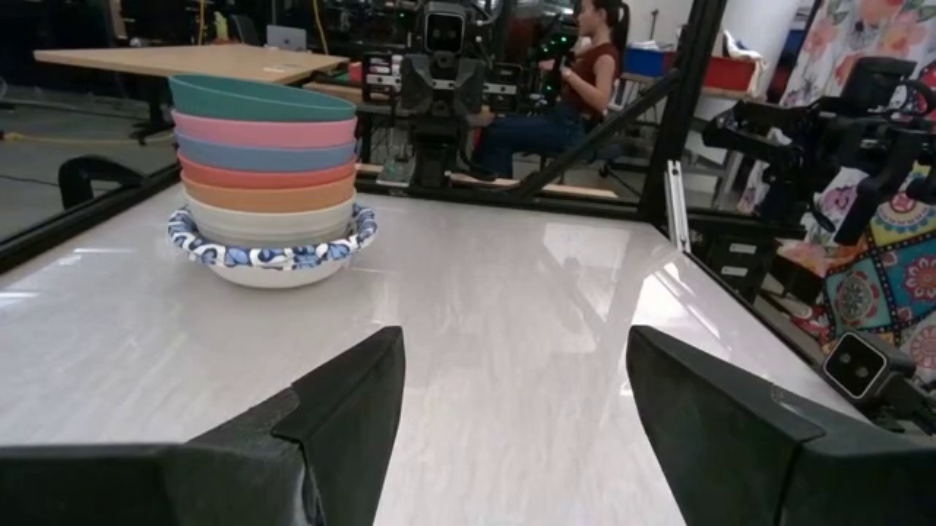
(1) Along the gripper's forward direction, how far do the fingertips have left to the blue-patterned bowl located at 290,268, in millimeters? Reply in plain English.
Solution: The remaining forward travel before the fingers are even with the blue-patterned bowl located at 290,268 is 303 millimeters.
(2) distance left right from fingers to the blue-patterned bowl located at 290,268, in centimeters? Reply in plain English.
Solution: Taken left-right from the claw, the blue-patterned bowl located at 290,268 is located 17.6 centimeters left.
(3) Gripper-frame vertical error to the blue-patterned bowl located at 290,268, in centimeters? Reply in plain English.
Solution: The up/down move of the end effector in its own frame that lines it up with the blue-patterned bowl located at 290,268 is 9.0 centimeters down.
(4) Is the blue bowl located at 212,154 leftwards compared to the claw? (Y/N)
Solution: Y
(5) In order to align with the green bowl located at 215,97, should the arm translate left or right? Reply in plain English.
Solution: For alignment with the green bowl located at 215,97, the direction of travel is left.
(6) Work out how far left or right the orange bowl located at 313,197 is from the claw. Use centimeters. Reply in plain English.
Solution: Lining my fingers up with the orange bowl located at 313,197 takes a sideways move of 15.4 centimeters left.
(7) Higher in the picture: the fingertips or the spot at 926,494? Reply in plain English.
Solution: In the picture, the fingertips appear higher than the spot at 926,494.
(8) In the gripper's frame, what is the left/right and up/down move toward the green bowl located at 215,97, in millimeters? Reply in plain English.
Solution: To line the gripper up with the green bowl located at 215,97 in its own frame, it should move 214 millimeters left and 56 millimeters up.
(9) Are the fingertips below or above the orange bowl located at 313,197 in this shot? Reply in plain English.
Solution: In the shot, the fingertips are below the orange bowl located at 313,197.
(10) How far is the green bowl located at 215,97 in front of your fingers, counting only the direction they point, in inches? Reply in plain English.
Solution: The along-axis distance from the fingertips to the green bowl located at 215,97 works out to 11.6 inches.
